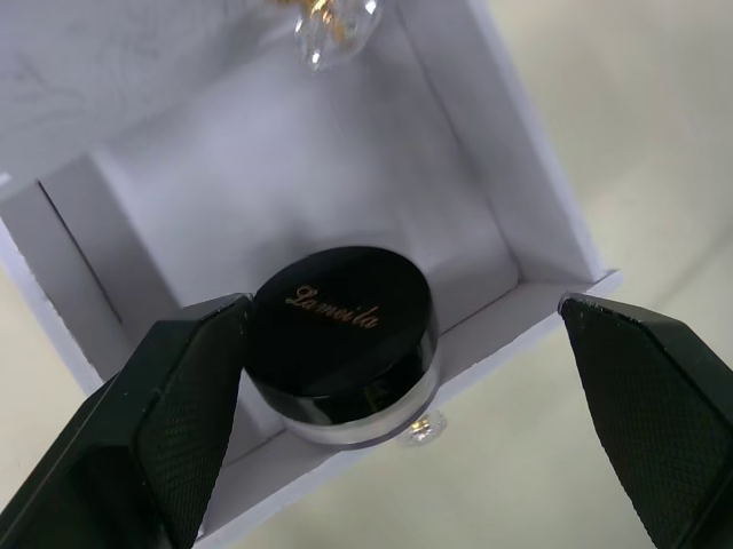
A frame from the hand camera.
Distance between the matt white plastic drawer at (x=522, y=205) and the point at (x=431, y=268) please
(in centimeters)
4.0

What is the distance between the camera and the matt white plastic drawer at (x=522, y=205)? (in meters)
0.153

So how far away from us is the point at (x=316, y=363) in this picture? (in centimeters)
10.2

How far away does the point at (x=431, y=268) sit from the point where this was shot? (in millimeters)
171

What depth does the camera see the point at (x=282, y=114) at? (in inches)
6.4

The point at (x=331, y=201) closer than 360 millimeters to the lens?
Yes

